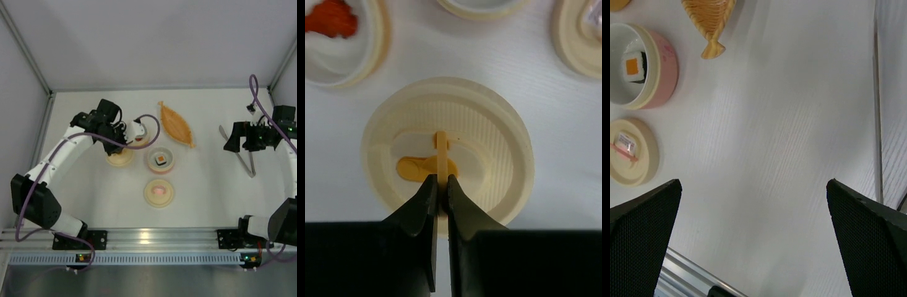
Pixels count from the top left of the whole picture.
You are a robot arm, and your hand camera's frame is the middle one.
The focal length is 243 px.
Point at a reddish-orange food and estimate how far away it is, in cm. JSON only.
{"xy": [325, 18], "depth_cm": 23.5}
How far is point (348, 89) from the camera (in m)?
0.295
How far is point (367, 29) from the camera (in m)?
0.254
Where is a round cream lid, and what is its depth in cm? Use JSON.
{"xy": [486, 155], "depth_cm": 15.2}
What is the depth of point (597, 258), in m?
0.030
